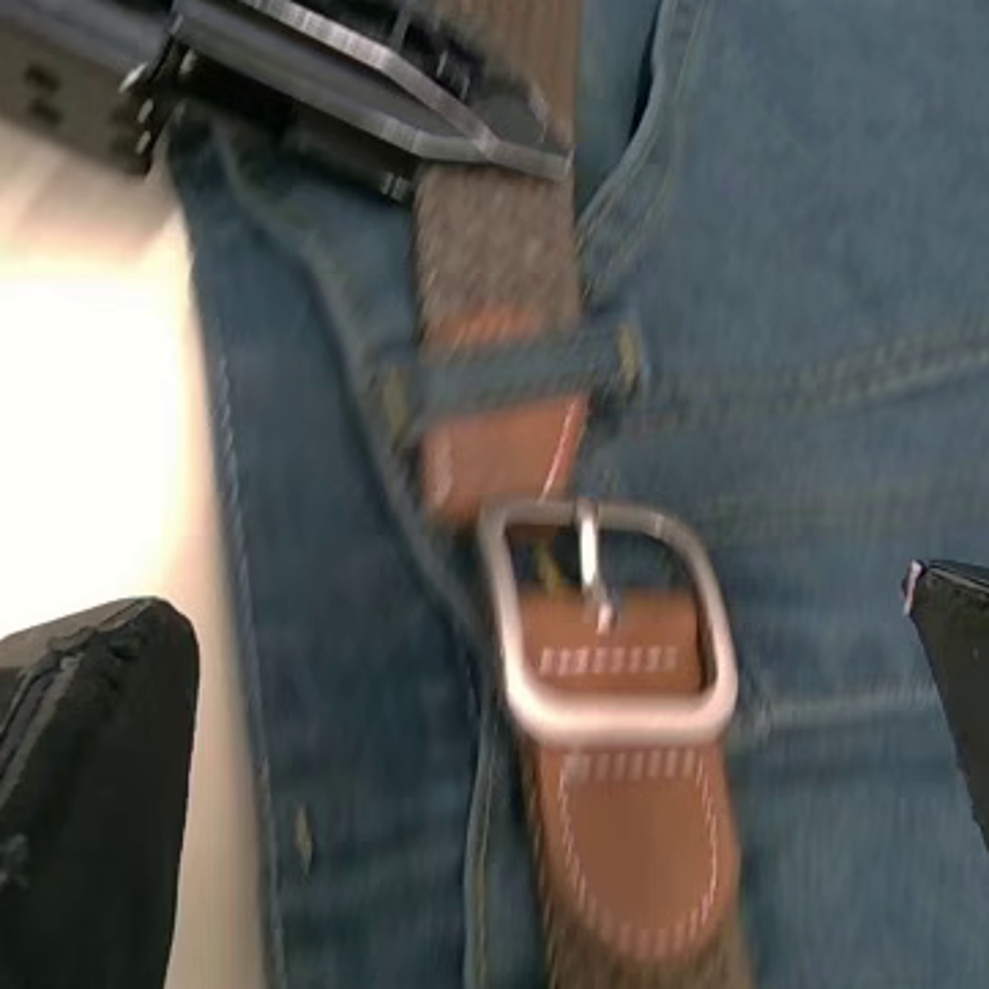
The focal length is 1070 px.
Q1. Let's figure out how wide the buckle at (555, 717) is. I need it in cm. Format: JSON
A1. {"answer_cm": 3.5}

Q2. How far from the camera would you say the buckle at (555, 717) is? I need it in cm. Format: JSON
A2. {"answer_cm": 14.2}

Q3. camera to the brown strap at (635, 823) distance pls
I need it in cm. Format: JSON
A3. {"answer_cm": 13.9}

